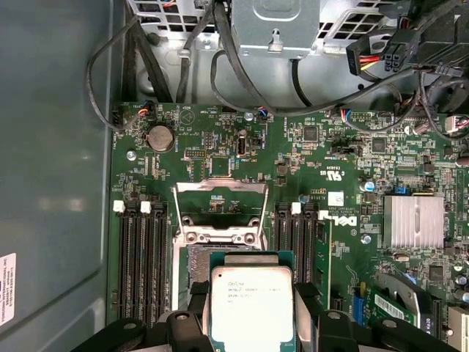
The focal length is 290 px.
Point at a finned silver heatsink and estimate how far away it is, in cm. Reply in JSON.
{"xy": [414, 220], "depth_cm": 22.9}
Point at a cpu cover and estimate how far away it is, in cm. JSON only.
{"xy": [220, 192], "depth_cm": 23.7}
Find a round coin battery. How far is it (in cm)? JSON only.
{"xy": [160, 137], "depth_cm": 23.2}
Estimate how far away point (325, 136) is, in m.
0.242
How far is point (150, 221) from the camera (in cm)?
23.1
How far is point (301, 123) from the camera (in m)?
0.241
